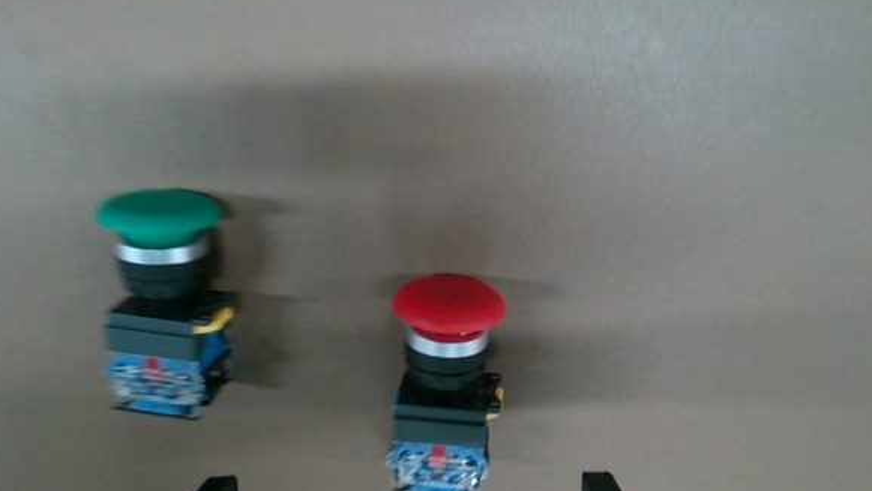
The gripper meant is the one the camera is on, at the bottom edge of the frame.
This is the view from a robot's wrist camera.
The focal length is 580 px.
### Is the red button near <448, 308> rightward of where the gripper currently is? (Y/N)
Y.

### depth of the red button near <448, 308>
Approx. 20.0 cm.

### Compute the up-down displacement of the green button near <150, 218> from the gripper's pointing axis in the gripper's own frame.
Up: 7.4 cm.

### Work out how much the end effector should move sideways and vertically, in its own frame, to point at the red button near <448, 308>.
Right: 1.1 cm, then up: 4.3 cm.

